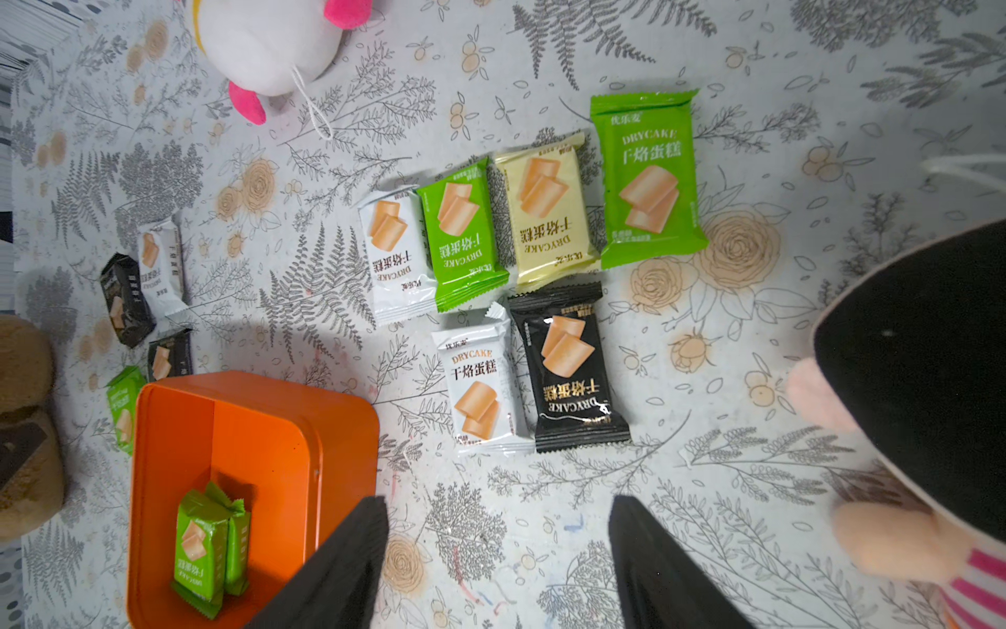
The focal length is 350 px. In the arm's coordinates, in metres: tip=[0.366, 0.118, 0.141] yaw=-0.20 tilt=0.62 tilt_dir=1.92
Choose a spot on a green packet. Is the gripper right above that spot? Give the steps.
Green packet: at (644, 123)
Spot straight below the gripper: (568, 423)
Offset right in the picture ≈ 0.041 m
Offset up in the picture ≈ 0.149 m
Picture right, in the arm's axes = (cos(yaw), sin(yaw)) = (cos(-0.20), sin(-0.20)) = (0.980, -0.199)
Picture up, in the arm's axes = (-sin(yaw), cos(yaw)) = (0.199, 0.980)
Move = offset right · picture right + offset up · picture up = 0.041 · (0.980, -0.199) + 0.149 · (0.199, 0.980) = (0.070, 0.138) m
Target = tip + move = (0.366, 0.118) + (0.070, 0.138) = (0.436, 0.256) m
Distance to move = √(0.070² + 0.138²) = 0.155 m
Lined up (within 0.02 m)? 0.155 ≥ 0.02, so no
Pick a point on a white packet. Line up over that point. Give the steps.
White packet: at (403, 278)
Spot straight below the gripper: (568, 423)
Offset right in the picture ≈ -0.110 m
Offset up in the picture ≈ 0.081 m
Picture right, in the arm's axes = (cos(yaw), sin(yaw)) = (cos(-0.20), sin(-0.20)) = (0.980, -0.199)
Picture up, in the arm's axes = (-sin(yaw), cos(yaw)) = (0.199, 0.980)
Move = offset right · picture right + offset up · picture up = -0.110 · (0.980, -0.199) + 0.081 · (0.199, 0.980) = (-0.092, 0.101) m
Target = tip + move = (0.366, 0.118) + (-0.092, 0.101) = (0.274, 0.219) m
Distance to move = √((-0.092)² + 0.101²) = 0.137 m
Already lined up (within 0.02 m)? 0.137 ≥ 0.02, so no
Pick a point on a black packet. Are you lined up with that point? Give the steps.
Black packet: at (578, 418)
Spot straight below the gripper: (568, 423)
Offset right in the picture ≈ 0.005 m
Offset up in the picture ≈ 0.003 m
Picture right, in the arm's axes = (cos(yaw), sin(yaw)) = (cos(-0.20), sin(-0.20)) = (0.980, -0.199)
Picture up, in the arm's axes = (-sin(yaw), cos(yaw)) = (0.199, 0.980)
Move = offset right · picture right + offset up · picture up = 0.005 · (0.980, -0.199) + 0.003 · (0.199, 0.980) = (0.005, 0.002) m
Target = tip + move = (0.366, 0.118) + (0.005, 0.002) = (0.371, 0.120) m
Distance to move = √(0.005² + 0.002²) = 0.005 m
Lined up (within 0.02 m)? 0.005 < 0.02, so yes
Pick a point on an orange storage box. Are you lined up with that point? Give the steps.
Orange storage box: at (281, 440)
Spot straight below the gripper: (568, 423)
Offset right in the picture ≈ -0.240 m
Offset up in the picture ≈ -0.037 m
Picture right, in the arm's axes = (cos(yaw), sin(yaw)) = (cos(-0.20), sin(-0.20)) = (0.980, -0.199)
Picture up, in the arm's axes = (-sin(yaw), cos(yaw)) = (0.199, 0.980)
Move = offset right · picture right + offset up · picture up = -0.240 · (0.980, -0.199) + (-0.037) · (0.199, 0.980) = (-0.243, 0.012) m
Target = tip + move = (0.366, 0.118) + (-0.243, 0.012) = (0.123, 0.130) m
Distance to move = √((-0.243)² + 0.012²) = 0.243 m
Lined up (within 0.02 m)? 0.243 ≥ 0.02, so no
